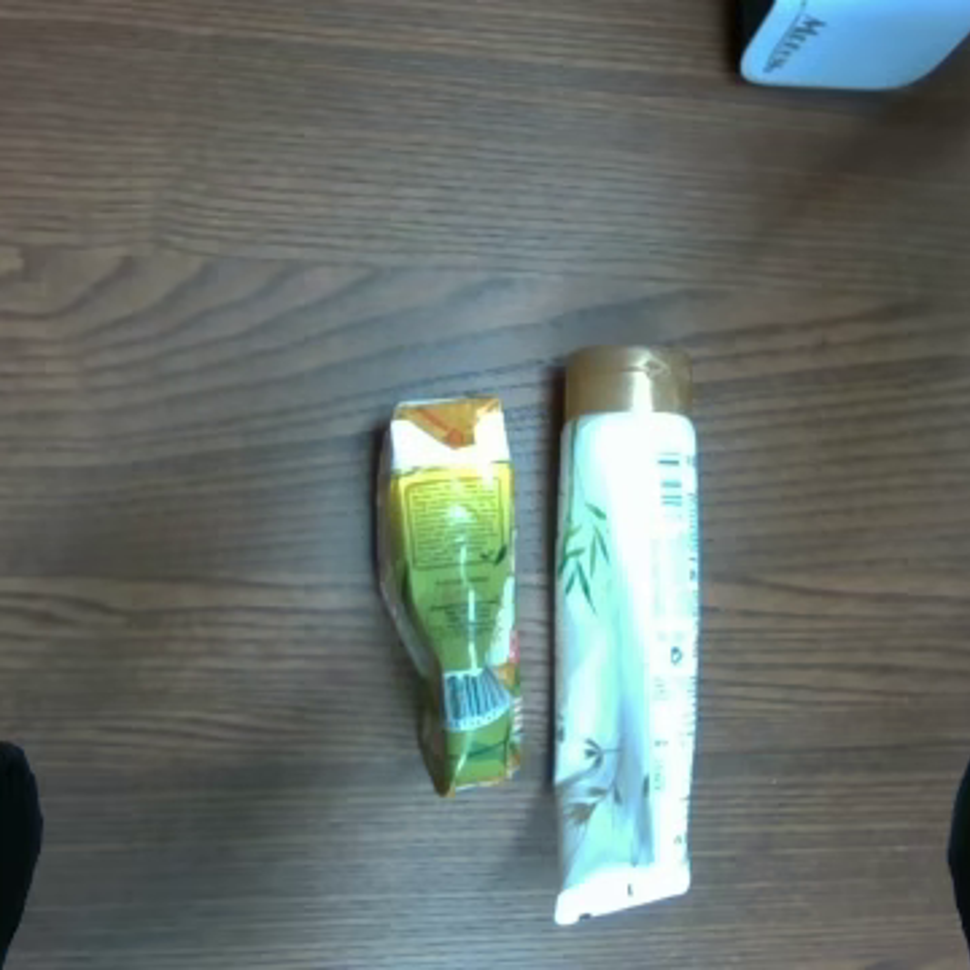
The fingertips would draw level with the tube at (x=629, y=445) after a forward move of 214 millimetres.
The TCP must translate sideways to align with the tube at (x=629, y=445), by 50 millimetres right.
